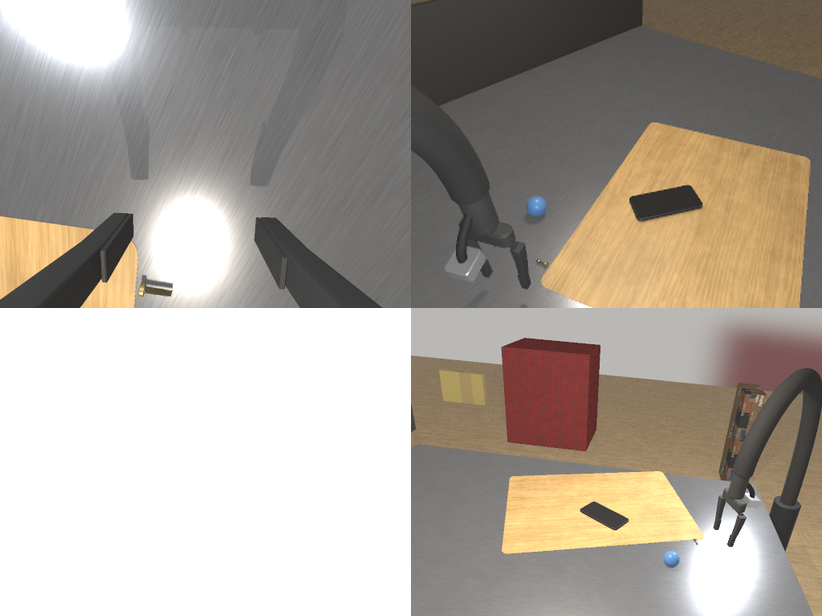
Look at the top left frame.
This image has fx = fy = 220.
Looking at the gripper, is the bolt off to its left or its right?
Looks like left.

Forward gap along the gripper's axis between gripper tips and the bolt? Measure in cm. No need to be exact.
Something like 3 cm.

